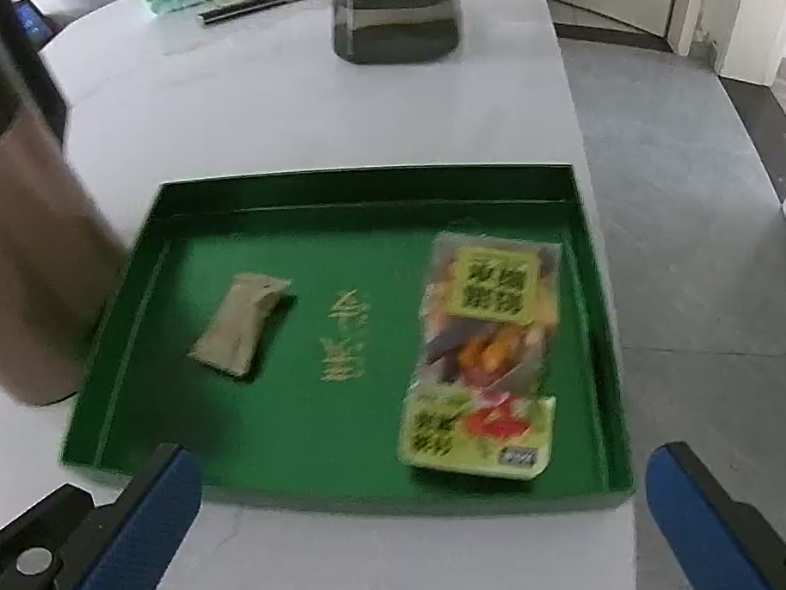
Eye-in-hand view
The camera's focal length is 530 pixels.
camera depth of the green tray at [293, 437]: 27.2 cm.
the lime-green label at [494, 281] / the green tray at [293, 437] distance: 13.5 cm.
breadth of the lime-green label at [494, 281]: 3.9 cm.
